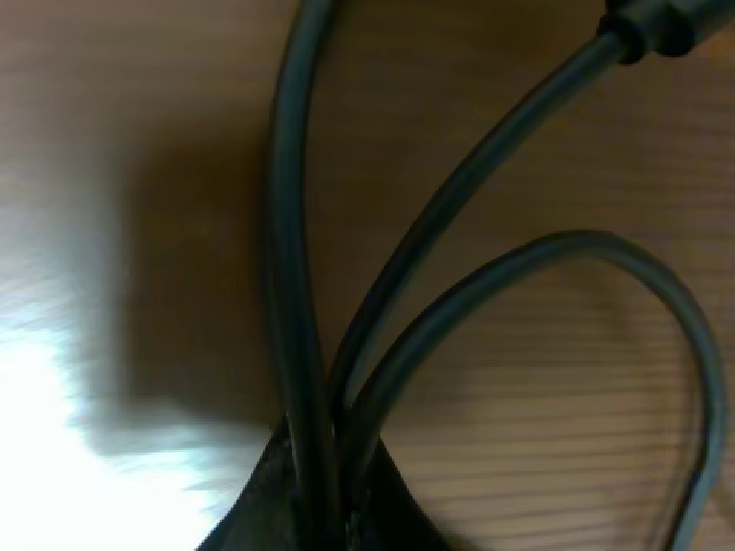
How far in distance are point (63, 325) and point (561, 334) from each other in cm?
10.3

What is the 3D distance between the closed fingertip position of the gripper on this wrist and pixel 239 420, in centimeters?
1.6

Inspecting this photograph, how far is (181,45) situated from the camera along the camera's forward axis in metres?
0.078

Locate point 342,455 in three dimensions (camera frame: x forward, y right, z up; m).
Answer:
(0.075, -0.004, -0.027)

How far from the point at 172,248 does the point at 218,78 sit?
30 mm

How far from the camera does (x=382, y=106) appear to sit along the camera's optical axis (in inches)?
3.59

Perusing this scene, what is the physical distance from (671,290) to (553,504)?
59 millimetres

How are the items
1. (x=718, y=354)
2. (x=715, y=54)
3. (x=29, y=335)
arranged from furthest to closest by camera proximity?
1. (x=718, y=354)
2. (x=715, y=54)
3. (x=29, y=335)

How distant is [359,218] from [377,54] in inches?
1.16

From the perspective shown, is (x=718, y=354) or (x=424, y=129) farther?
(x=718, y=354)

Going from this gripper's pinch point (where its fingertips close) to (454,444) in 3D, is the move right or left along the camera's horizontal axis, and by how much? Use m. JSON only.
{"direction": "right", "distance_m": 0.030}

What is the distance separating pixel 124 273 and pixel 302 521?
5.2 centimetres

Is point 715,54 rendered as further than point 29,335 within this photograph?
Yes

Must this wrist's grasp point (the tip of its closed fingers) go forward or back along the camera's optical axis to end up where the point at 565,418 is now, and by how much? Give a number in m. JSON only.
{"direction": "forward", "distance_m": 0.029}

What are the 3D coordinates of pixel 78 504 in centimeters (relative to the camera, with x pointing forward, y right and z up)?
(9.2, -5.7, -4.5)

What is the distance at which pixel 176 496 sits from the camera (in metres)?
0.098

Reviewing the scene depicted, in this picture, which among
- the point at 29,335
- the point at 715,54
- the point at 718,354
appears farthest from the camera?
the point at 718,354

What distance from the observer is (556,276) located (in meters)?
0.112

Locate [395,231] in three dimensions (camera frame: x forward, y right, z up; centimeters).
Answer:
(9.8, 0.5, 0.9)

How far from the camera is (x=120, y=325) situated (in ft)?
0.282

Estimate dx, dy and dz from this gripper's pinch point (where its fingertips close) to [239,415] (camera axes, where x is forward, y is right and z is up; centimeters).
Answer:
(0.3, -1.5, 0.6)

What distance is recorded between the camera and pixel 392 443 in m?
0.110

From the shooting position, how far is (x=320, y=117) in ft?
0.289

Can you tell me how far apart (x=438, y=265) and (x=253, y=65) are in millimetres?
52

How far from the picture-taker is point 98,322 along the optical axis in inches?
3.33

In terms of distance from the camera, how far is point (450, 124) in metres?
0.096
